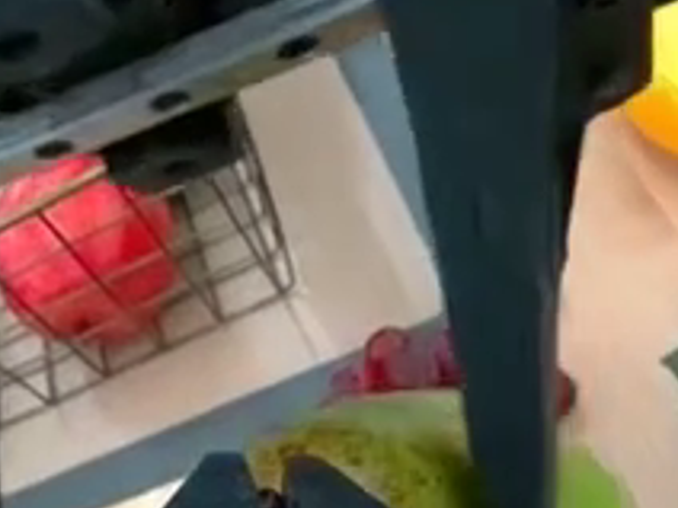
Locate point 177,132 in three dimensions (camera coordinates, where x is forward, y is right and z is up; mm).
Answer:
(172, -27, 20)

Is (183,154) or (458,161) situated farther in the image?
(183,154)

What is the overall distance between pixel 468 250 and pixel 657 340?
10.73 inches

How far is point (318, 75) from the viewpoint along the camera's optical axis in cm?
53.7

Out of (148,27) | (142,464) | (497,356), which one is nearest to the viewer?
(497,356)

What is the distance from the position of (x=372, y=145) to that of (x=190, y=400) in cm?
14.9

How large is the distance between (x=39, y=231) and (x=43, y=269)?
0.053ft

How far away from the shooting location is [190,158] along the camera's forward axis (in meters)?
0.177

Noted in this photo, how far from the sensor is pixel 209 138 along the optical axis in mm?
175

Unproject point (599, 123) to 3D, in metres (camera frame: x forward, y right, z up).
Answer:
(0.452, 0.104, 0.053)

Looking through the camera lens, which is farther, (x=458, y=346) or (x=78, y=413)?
(x=78, y=413)

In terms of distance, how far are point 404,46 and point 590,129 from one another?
1.128 ft

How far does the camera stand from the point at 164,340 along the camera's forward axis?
1.473ft

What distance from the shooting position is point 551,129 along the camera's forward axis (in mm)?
122

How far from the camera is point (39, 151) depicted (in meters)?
0.153

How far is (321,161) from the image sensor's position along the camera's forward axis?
0.493 m

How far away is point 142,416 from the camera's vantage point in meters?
0.426

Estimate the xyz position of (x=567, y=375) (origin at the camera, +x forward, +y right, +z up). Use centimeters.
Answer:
(36.4, 7.5, -4.2)

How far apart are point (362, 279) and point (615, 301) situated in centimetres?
10.0

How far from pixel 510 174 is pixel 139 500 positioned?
0.311m

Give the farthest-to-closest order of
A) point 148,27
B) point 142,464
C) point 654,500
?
point 142,464, point 654,500, point 148,27

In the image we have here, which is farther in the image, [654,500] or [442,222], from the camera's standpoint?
[654,500]

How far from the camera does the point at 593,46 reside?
14.3 cm
